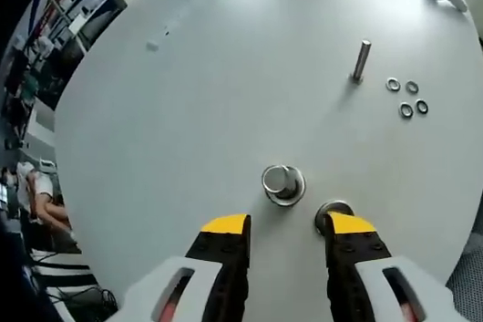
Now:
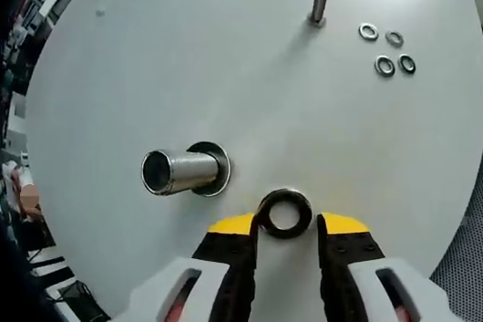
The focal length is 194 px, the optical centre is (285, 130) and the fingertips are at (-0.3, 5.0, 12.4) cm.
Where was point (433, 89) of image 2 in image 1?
[442, 124]
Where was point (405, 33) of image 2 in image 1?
[419, 81]
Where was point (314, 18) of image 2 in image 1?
[355, 77]
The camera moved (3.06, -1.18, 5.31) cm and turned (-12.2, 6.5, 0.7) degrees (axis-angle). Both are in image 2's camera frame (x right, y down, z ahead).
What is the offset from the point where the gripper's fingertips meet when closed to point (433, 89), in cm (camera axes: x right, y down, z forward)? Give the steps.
In image 1: (442, 124)
Lens distortion: too large to triangulate
Depth by eye ≈ 13.5 cm
Right of the camera ≈ 13.3 cm
Down from the camera ≈ -3.7 cm
From the fingertips = (right, down, depth) − fingertips = (13.3, -3.7, 13.5) − (-0.3, 5.0, 12.4) = (13.6, -8.7, 1.1) cm
Would the fingertips close on that exact spot? no
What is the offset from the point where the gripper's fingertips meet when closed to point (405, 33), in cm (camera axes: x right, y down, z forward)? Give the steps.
In image 1: (419, 81)
Lens distortion: too large to triangulate
Depth by eye ≈ 14.4 cm
Right of the camera ≈ 11.5 cm
Down from the camera ≈ -9.4 cm
From the fingertips = (right, down, depth) − fingertips = (11.5, -9.4, 14.4) − (-0.3, 5.0, 12.4) = (11.8, -14.4, 2.0) cm
Would the fingertips close on that exact spot? no
